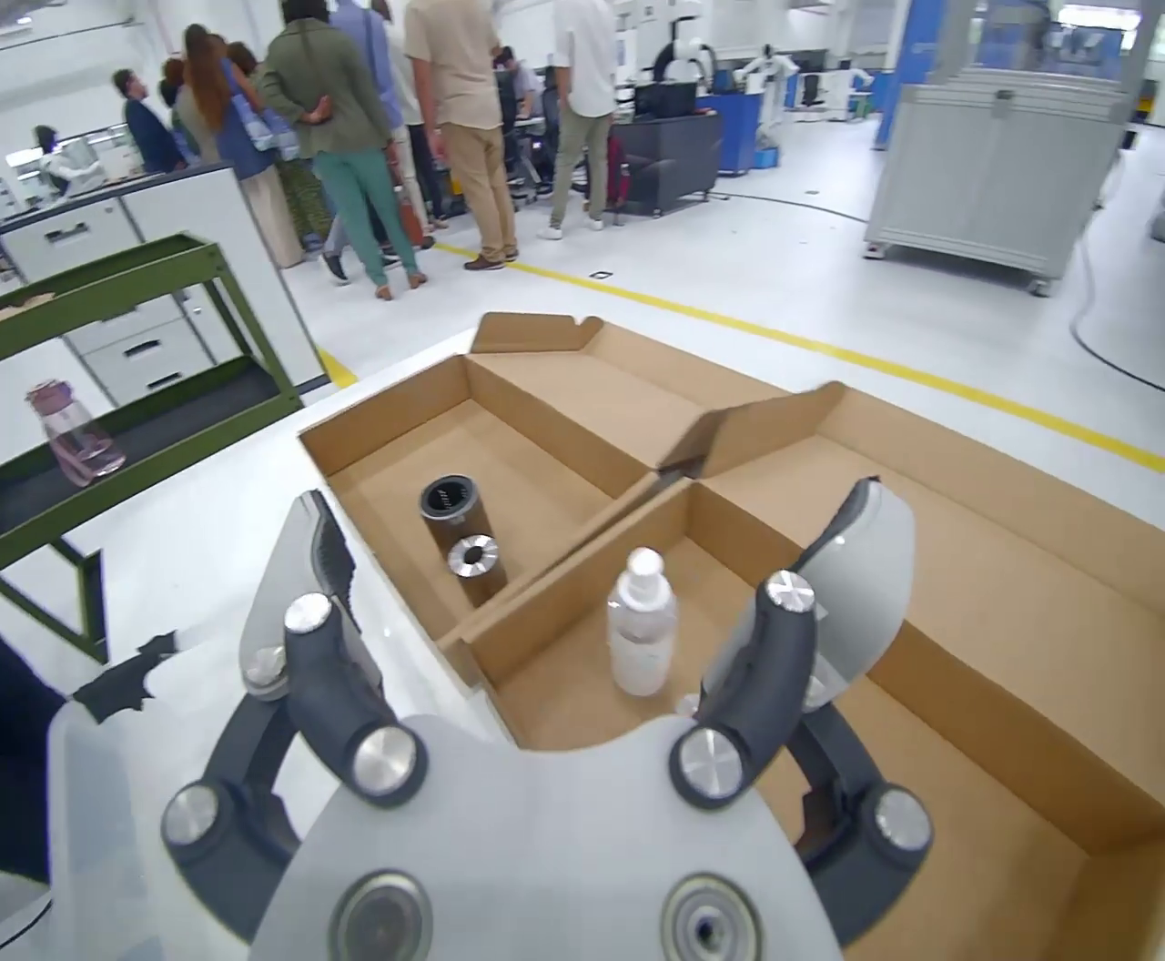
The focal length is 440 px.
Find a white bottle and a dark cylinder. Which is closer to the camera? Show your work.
White bottle: pixel (641, 605), depth ≈ 22.5 cm
Dark cylinder: pixel (450, 501), depth ≈ 37.8 cm
Compare the depths: 22.5 < 37.8
Closer to the camera: white bottle
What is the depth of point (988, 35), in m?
1.637
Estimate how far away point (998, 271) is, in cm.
205.8
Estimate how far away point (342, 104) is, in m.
2.206
